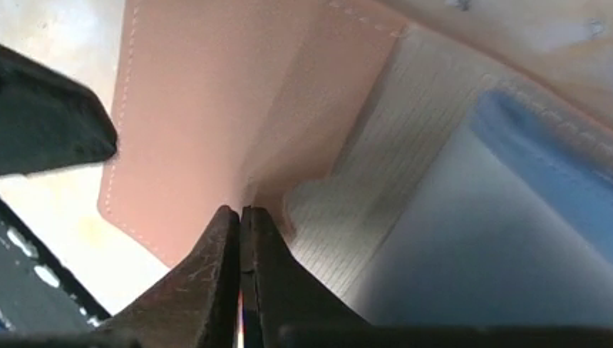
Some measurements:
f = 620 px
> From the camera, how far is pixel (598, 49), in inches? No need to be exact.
About 4 inches
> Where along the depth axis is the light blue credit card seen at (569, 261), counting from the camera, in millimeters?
About 117 millimeters
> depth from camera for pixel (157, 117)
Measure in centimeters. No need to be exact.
About 16 centimeters
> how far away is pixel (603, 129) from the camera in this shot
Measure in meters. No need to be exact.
About 0.11 meters
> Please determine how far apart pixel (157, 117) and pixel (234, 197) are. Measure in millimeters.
About 28 millimeters
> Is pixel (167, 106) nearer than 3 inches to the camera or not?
Nope
